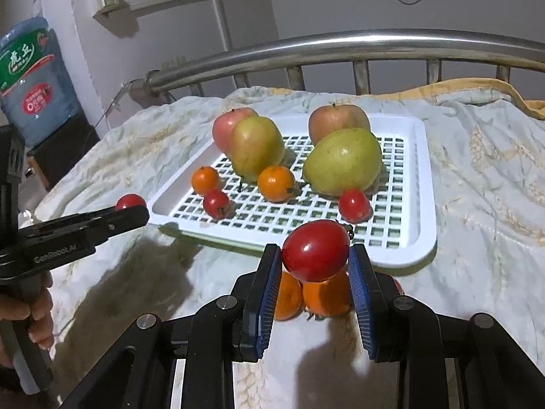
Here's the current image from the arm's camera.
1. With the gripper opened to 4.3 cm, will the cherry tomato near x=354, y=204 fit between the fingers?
yes
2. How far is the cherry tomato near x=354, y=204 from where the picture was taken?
approx. 24.3 cm
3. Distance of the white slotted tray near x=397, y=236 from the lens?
approx. 23.7 cm
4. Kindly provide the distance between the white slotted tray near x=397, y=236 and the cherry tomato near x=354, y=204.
approx. 5.1 cm
